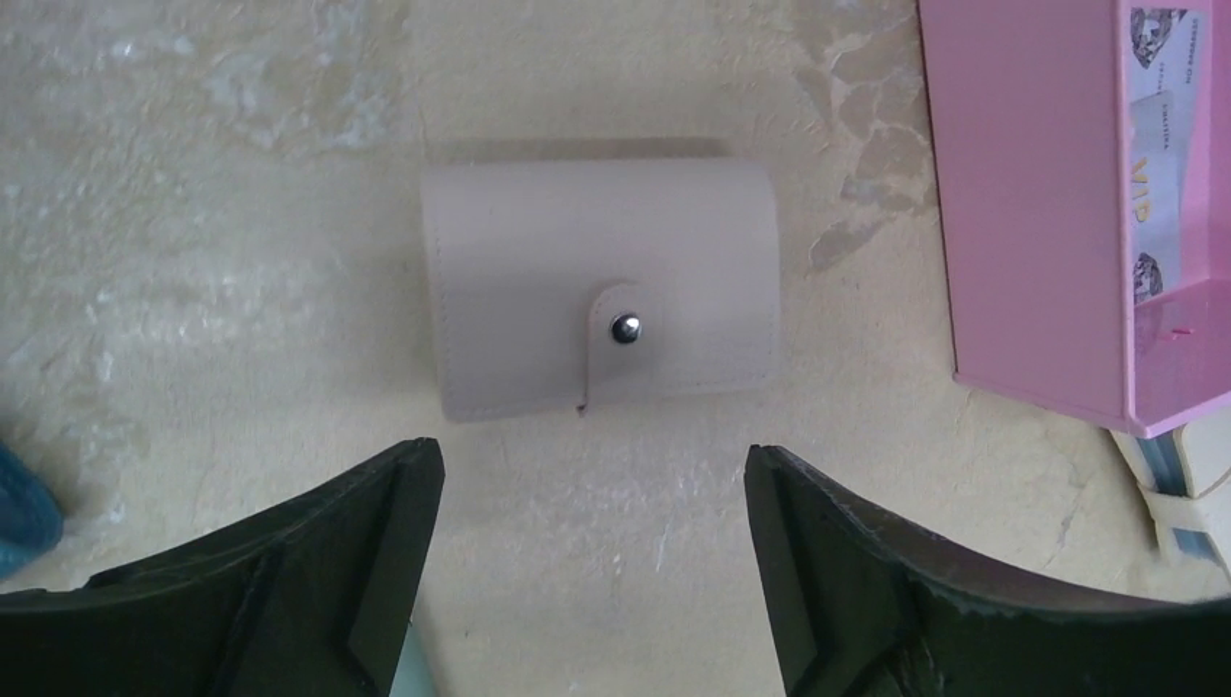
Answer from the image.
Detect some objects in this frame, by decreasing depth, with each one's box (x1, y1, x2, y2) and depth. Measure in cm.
1. blue object: [1138, 431, 1218, 561], 27.7 cm
2. white and blue object: [1113, 409, 1231, 575], 26.8 cm
3. printed paper: [1125, 9, 1206, 302], 25.4 cm
4. pink box: [919, 0, 1231, 437], 19.4 cm
5. beige leather wallet: [421, 158, 780, 421], 17.5 cm
6. blue object: [0, 444, 62, 578], 16.5 cm

